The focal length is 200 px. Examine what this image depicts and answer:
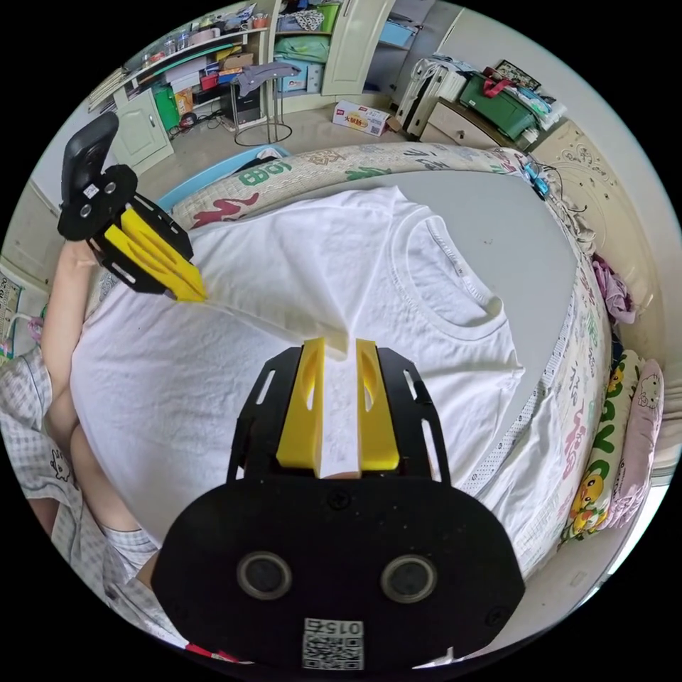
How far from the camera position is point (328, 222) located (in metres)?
0.218

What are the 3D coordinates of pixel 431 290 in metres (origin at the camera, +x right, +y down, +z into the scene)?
(0.114, -0.068, 0.228)

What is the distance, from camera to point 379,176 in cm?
26.5

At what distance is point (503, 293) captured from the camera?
0.259 metres

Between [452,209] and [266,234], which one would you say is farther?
[452,209]

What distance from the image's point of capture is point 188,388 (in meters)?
0.180

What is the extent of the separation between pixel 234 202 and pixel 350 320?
25.0 cm

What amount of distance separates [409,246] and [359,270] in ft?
0.268

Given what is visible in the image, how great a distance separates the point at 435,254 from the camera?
0.237m

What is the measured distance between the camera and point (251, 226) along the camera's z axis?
0.205m

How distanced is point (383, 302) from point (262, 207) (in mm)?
221

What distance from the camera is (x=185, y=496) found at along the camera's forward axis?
0.519 ft

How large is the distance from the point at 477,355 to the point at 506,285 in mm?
163

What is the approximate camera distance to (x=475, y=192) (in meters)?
0.306

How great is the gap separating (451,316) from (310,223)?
0.207 meters

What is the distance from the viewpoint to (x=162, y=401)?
0.568 ft

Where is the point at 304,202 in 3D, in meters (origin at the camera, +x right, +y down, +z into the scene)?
(-0.043, -0.178, 0.212)

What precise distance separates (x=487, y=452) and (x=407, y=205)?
369 millimetres

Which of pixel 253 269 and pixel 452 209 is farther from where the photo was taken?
pixel 452 209

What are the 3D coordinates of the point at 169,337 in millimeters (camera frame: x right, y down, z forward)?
(-194, -10, 181)

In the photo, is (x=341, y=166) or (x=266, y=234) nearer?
(x=266, y=234)
